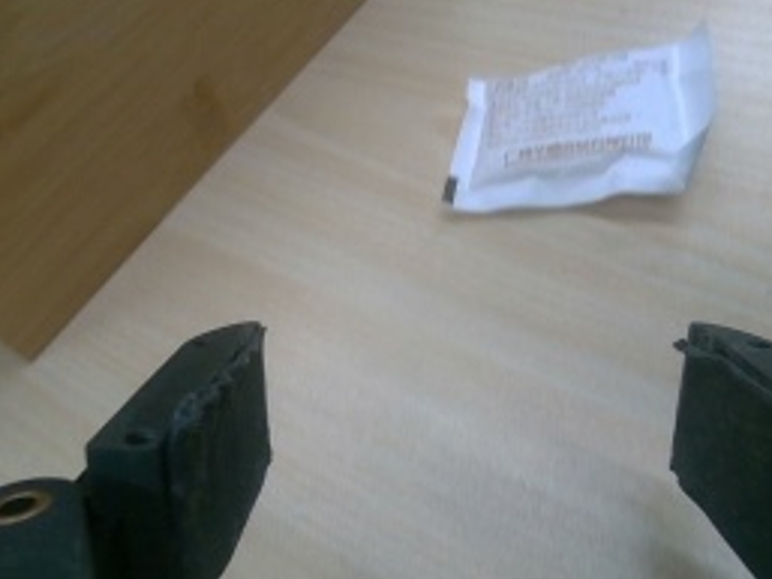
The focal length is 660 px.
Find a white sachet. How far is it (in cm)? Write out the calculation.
Position in the image: (584, 124)
Edges: (456, 137), (713, 106)
Apparent size = sqrt((713 - 456)^2 + (137 - 106)^2) = 259 px
Real size ≈ 6.4 cm
Depth = focal length * real size / apparent size = 660 * 6.4 / 259 = 16.3 cm
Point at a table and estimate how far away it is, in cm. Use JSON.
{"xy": [410, 349], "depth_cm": 15.1}
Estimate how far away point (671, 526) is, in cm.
12.0
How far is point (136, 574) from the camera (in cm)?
6.7
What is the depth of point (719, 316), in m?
0.141
